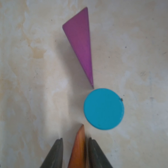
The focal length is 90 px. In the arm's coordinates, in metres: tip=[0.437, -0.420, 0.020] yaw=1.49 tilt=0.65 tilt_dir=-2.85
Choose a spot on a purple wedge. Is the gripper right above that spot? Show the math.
Purple wedge: at (80, 40)
Spot straight below the gripper: (73, 141)
Offset right in the image ≈ 0.015 m
Offset up in the image ≈ 0.085 m
Image right, in the arm's axes = (cos(yaw), sin(yaw)) = (cos(1.49), sin(1.49)) = (0.081, 0.997)
Image up, in the arm's axes = (-sin(yaw), cos(yaw)) = (-0.997, 0.081)
Move = offset right × image right + offset up × image up = 0.015 × (0.081, 0.997) + 0.085 × (-0.997, 0.081) = (-0.084, 0.022) m
New position = tip + move = (0.437, -0.420) + (-0.084, 0.022) = (0.353, -0.398) m
Length of the move = √((-0.084)² + 0.022²) = 0.087 m
Lined up (within 0.02 m)? 0.087 ≥ 0.02, so no
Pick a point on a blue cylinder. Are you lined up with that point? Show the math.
Blue cylinder: at (104, 108)
Spot straight below the gripper: (73, 141)
Offset right in the image ≈ 0.031 m
Offset up in the image ≈ 0.033 m
Image right, in the arm's axes = (cos(yaw), sin(yaw)) = (cos(1.49), sin(1.49)) = (0.081, 0.997)
Image up, in the arm's axes = (-sin(yaw), cos(yaw)) = (-0.997, 0.081)
Move = offset right × image right + offset up × image up = 0.031 × (0.081, 0.997) + 0.033 × (-0.997, 0.081) = (-0.030, 0.034) m
New position = tip + move = (0.437, -0.420) + (-0.030, 0.034) = (0.407, -0.386) m
Length of the move = √((-0.030)² + 0.034²) = 0.045 m
Lined up (within 0.02 m)? 0.045 ≥ 0.02, so no
